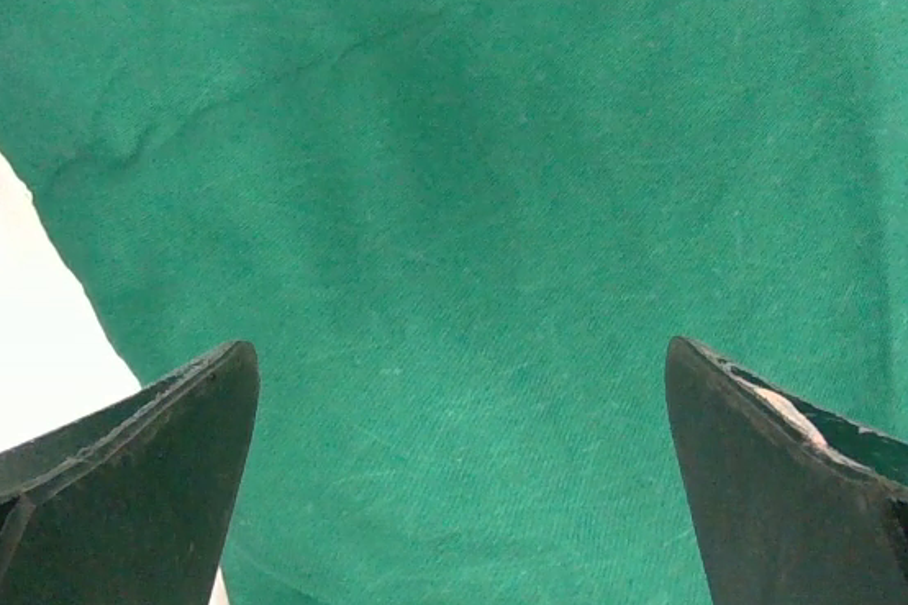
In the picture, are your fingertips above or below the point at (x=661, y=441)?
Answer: above
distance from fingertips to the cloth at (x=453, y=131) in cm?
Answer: 9.2 cm
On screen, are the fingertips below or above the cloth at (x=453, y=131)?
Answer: below
